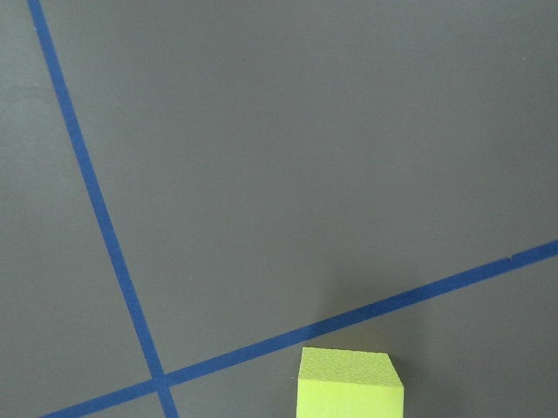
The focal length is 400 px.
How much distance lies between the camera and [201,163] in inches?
12.10

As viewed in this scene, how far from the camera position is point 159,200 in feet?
1.019

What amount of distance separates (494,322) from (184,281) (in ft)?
0.741

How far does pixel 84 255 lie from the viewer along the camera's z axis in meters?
0.317

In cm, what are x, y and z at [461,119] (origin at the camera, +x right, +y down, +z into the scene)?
(12.9, -6.5, 28.7)

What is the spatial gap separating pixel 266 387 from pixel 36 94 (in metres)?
0.291

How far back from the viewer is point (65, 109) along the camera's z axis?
318mm

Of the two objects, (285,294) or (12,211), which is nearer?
(285,294)

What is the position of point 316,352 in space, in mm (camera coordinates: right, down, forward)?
(26, 101, 287)

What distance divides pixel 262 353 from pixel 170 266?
96 millimetres

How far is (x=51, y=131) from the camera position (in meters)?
0.320

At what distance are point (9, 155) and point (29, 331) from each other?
0.142 metres

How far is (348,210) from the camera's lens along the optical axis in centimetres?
29.5

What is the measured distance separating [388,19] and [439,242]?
0.542 feet

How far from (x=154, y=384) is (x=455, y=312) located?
23.0 centimetres

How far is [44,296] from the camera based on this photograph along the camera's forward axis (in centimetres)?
32.0

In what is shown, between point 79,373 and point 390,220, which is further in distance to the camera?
point 79,373

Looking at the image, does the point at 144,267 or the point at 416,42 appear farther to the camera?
the point at 144,267

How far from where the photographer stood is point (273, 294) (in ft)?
0.987

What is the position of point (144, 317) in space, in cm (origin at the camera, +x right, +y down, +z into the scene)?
(-10.4, 8.2, 31.1)

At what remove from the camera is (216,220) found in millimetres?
306
